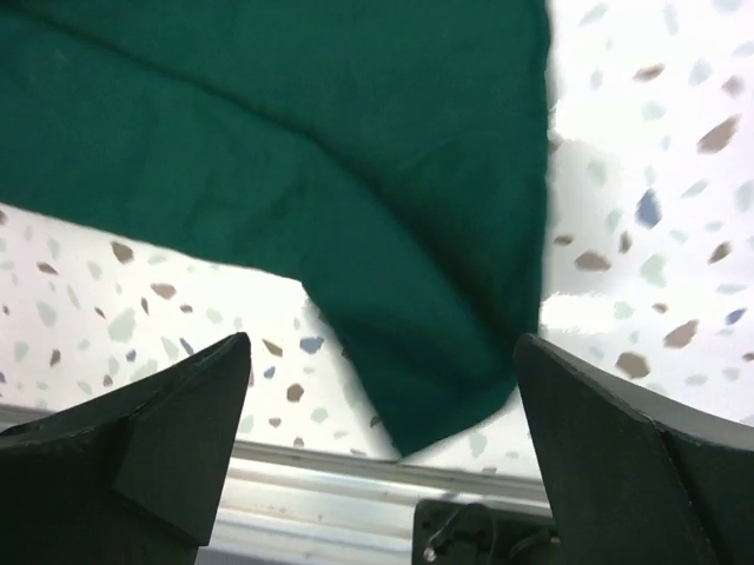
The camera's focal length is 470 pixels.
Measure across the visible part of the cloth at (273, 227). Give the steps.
Actual size: about 32.4 cm
Endpoints: (91, 227), (543, 227)
Size in pixels = 543 - 91 = 452 px
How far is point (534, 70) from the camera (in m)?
0.270
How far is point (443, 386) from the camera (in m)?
0.323
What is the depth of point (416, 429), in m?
0.336
